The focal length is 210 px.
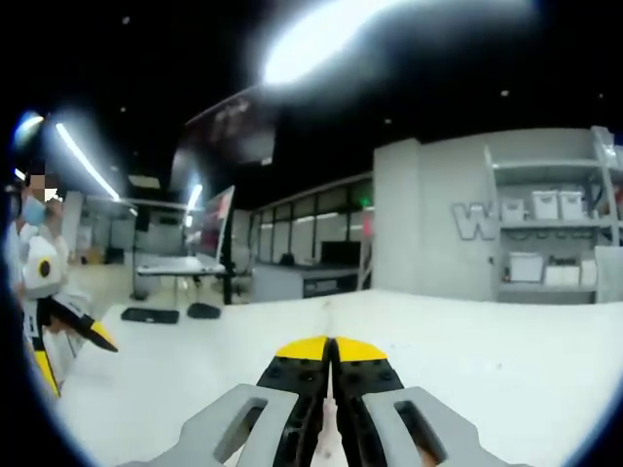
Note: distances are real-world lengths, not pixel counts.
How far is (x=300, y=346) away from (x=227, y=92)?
2.750 meters

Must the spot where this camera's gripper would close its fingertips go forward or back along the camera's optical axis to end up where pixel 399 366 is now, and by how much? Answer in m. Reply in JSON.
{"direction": "forward", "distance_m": 0.168}

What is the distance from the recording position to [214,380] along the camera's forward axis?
21.5 centimetres

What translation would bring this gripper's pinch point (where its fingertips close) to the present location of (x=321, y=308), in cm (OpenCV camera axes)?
(-2.6, 18.0, 56.9)

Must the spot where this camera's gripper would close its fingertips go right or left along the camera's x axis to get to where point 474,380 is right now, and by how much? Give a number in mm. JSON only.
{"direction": "right", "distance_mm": 219}

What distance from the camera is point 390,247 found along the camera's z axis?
2.648m

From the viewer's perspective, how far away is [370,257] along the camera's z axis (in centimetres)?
282.1

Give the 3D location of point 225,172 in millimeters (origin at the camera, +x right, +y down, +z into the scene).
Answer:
(-318, -219, 568)

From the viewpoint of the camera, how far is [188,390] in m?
0.172

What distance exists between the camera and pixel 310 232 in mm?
4451

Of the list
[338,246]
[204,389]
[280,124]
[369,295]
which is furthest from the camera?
[338,246]

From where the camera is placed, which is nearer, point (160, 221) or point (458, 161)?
point (458, 161)

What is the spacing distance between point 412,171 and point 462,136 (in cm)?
98.8

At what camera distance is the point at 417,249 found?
2414mm

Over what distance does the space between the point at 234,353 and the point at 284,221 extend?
464.1 cm

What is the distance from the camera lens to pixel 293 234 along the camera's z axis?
4729mm

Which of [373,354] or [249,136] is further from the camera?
[249,136]

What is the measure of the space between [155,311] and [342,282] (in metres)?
2.307

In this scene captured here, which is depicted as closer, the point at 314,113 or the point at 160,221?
the point at 314,113

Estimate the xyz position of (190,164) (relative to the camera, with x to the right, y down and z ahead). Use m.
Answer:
(-0.533, -0.303, 0.638)

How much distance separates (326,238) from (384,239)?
164.7cm

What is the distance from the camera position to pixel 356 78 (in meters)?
1.762

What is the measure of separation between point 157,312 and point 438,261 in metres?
1.410

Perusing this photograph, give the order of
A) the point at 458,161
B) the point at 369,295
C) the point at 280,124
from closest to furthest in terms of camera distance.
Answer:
the point at 280,124 → the point at 369,295 → the point at 458,161

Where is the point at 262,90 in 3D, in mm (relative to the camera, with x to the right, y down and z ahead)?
(-215, -511, 532)

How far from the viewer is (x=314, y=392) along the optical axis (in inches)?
2.29

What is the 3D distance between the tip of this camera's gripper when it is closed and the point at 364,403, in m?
0.078
